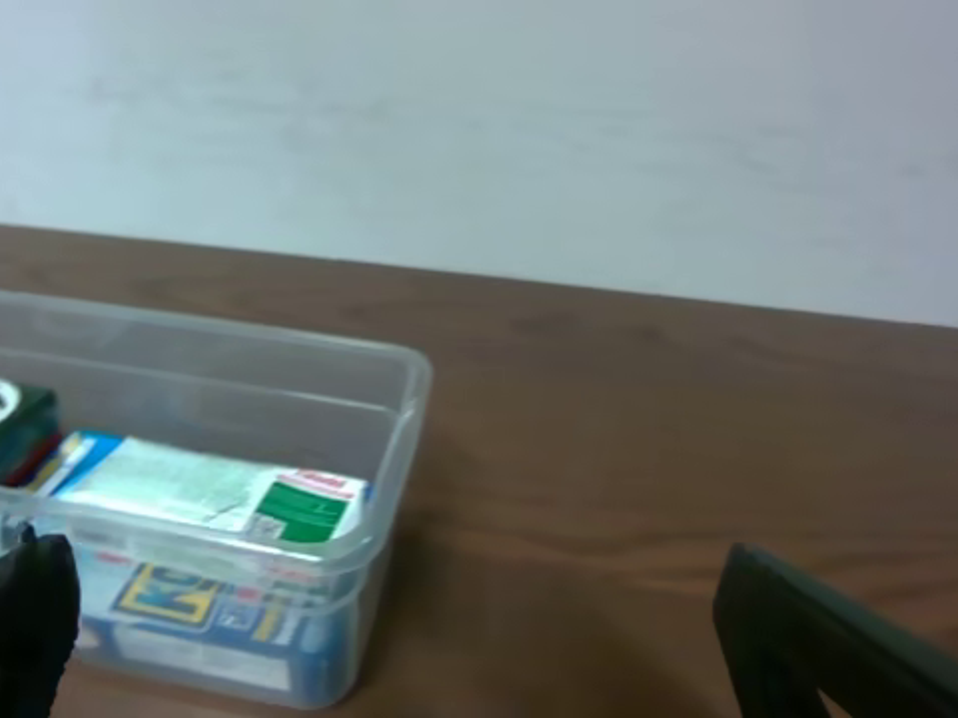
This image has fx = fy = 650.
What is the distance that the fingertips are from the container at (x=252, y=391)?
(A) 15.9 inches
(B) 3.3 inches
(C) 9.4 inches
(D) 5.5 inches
(C) 9.4 inches
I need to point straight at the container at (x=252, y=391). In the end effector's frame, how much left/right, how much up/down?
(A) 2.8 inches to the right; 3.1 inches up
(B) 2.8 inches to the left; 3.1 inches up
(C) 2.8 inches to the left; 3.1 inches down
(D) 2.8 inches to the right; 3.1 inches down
(C) 2.8 inches to the left; 3.1 inches down
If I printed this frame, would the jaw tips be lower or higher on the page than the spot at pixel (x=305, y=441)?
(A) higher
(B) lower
(B) lower
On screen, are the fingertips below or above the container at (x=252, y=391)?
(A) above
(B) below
(B) below
